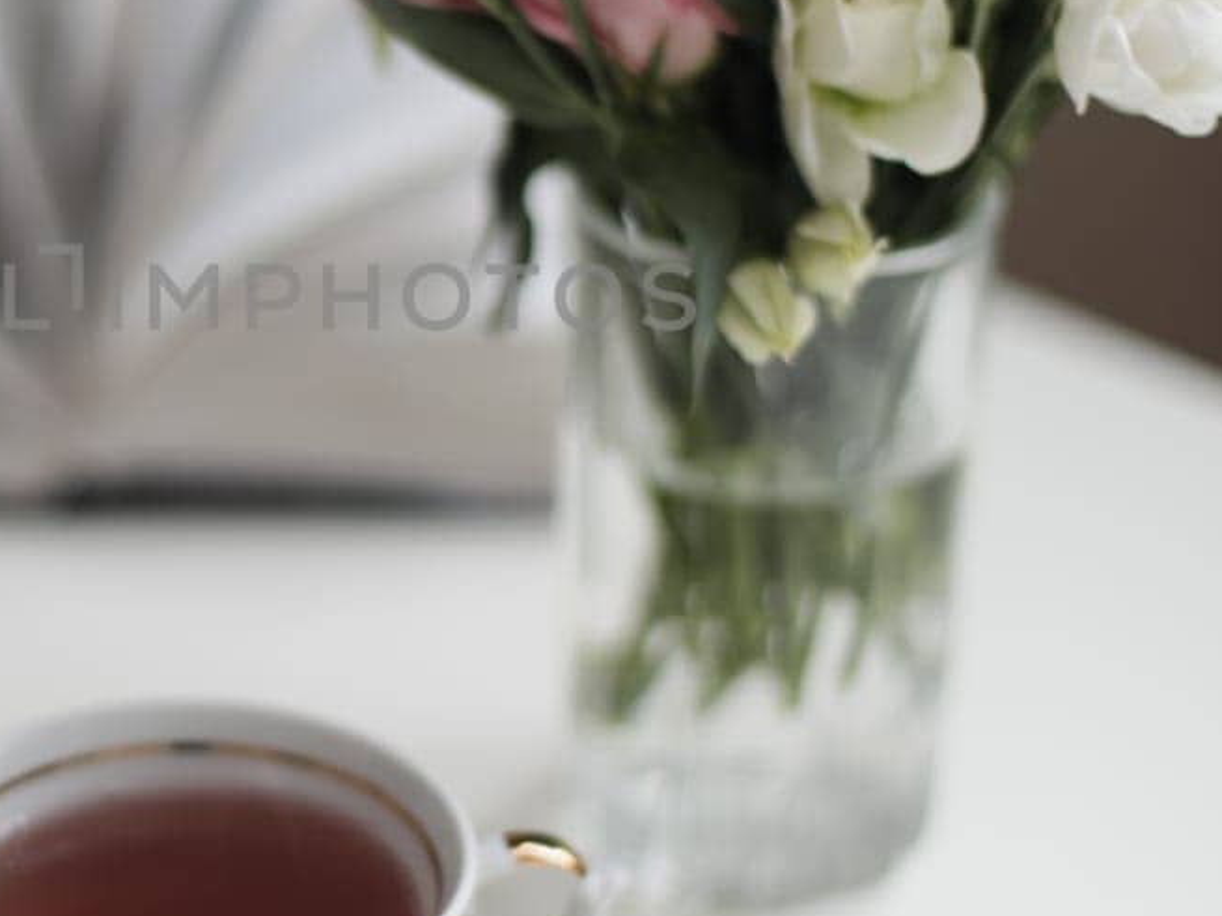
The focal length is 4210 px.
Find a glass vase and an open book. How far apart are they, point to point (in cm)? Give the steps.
Glass vase: pixel (760, 569), depth ~ 83.0 cm
Open book: pixel (4, 168), depth ~ 104.8 cm
Gap across the image ~ 18.3 cm
Depth gap = 104.8 - 83.0 = 21.8 cm
Total distance = sqrt(gap across the image**2 + depth gap**2) = sqrt(18.3**2 + 21.8**2) = 28.5 cm
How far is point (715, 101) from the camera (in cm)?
78.7
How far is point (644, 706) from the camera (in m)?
0.849
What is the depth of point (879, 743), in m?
0.848
